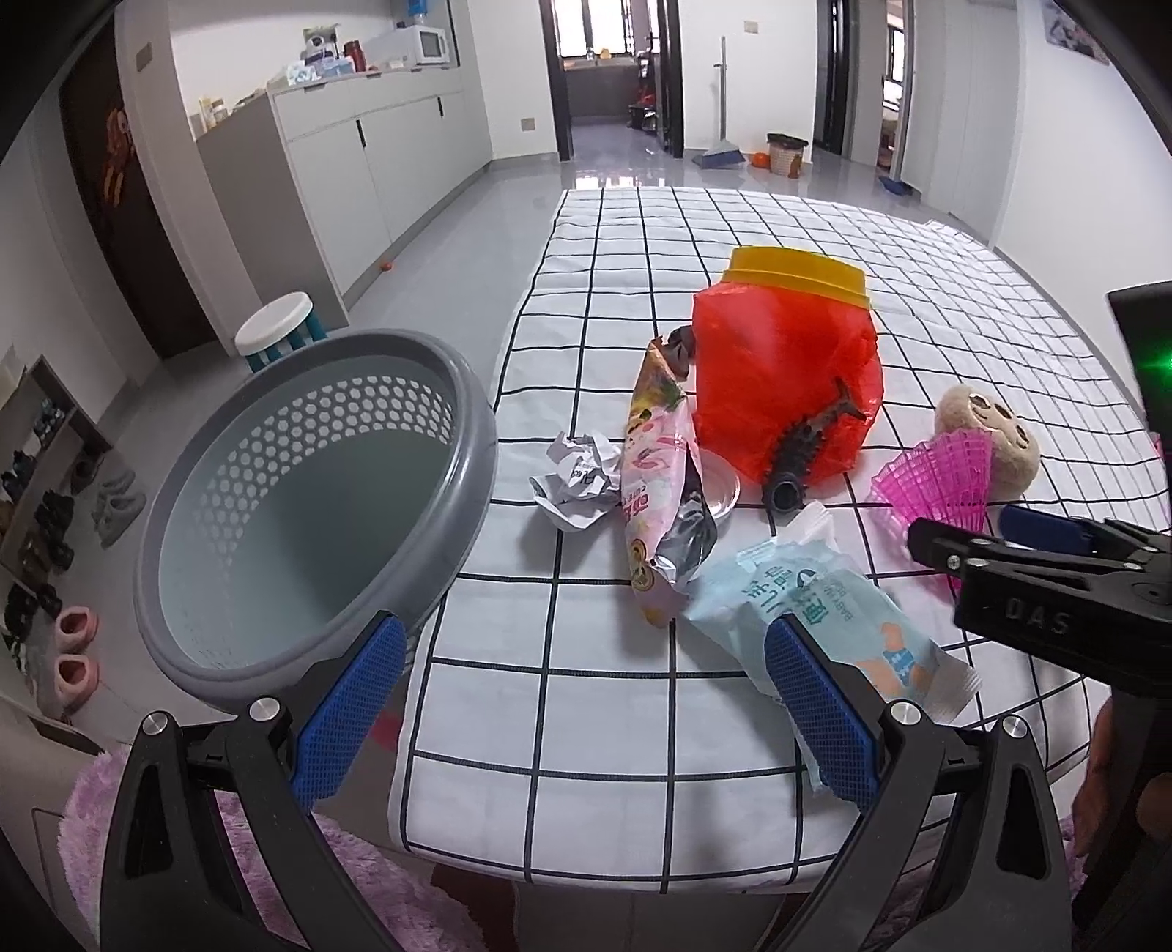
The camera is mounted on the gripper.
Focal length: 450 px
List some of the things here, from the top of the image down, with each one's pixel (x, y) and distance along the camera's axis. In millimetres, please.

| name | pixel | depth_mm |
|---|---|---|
| white stool | [283, 318] | 933 |
| red plastic bag | [774, 339] | 171 |
| pink plastic shuttlecock | [945, 478] | 155 |
| gray plastic basket | [350, 479] | 363 |
| crumpled white paper | [584, 486] | 186 |
| black toy | [784, 488] | 186 |
| pink snack bag | [671, 528] | 155 |
| light blue wipes package | [734, 601] | 148 |

